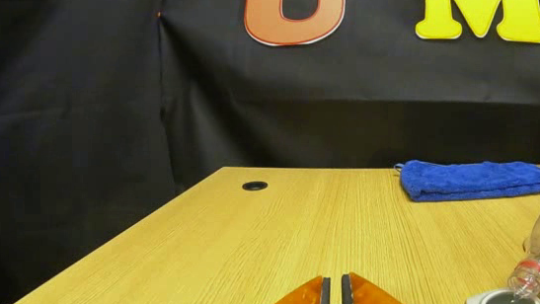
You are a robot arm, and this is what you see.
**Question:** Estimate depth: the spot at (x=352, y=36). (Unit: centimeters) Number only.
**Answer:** 67.9

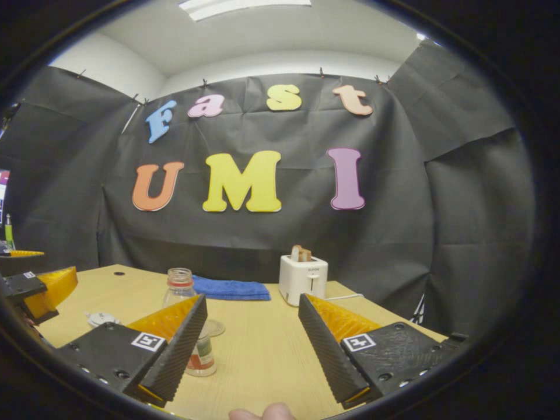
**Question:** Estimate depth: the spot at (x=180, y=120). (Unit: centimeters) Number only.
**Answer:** 92.3

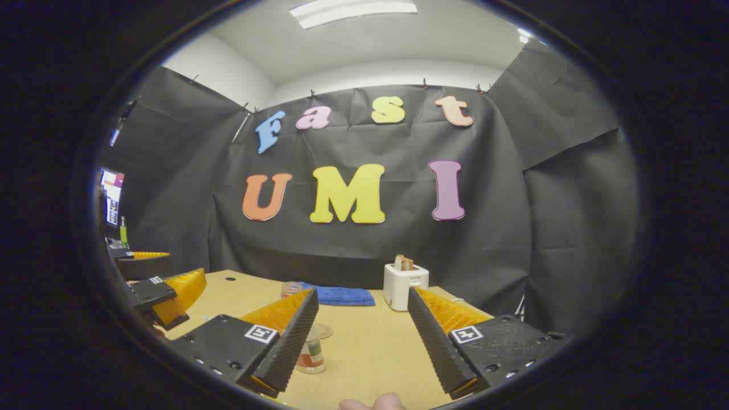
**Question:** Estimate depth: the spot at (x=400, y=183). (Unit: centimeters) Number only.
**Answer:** 77.8

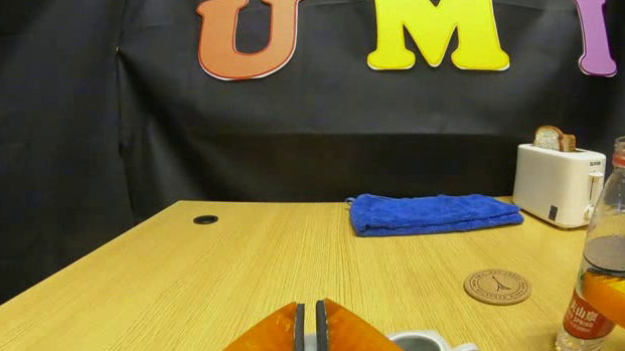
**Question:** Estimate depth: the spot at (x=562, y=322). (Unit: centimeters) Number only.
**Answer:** 22.9

